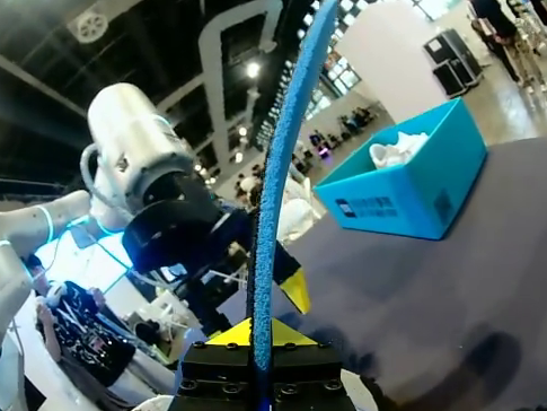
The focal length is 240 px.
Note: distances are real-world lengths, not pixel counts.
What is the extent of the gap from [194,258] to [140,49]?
5.510 meters

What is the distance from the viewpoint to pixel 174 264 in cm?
20.9

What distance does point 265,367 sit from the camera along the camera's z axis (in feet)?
0.244

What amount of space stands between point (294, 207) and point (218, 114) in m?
6.741

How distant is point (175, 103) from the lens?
19.006ft

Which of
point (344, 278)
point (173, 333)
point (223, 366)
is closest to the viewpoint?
point (223, 366)

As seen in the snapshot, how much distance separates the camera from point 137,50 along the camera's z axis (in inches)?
141.16

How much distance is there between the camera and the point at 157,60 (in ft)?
13.840

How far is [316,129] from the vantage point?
7.229 meters

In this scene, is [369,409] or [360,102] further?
[360,102]

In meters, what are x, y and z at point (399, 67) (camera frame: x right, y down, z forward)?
(2.849, -3.205, 4.159)

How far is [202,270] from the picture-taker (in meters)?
0.232

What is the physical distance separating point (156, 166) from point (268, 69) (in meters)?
8.266

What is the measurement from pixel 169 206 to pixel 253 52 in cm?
749.3

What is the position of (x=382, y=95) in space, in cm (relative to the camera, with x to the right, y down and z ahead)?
(275.3, -283.9, 510.1)

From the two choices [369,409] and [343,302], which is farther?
[343,302]

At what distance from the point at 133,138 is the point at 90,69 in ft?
17.142

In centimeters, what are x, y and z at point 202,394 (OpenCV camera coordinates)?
(-2.3, 6.1, 5.6)

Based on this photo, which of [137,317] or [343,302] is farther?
[137,317]

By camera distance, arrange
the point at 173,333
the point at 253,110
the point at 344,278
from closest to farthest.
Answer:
1. the point at 344,278
2. the point at 173,333
3. the point at 253,110

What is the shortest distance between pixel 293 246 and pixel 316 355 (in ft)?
2.502

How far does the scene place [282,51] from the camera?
6688mm

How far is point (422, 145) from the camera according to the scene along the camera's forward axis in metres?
0.312
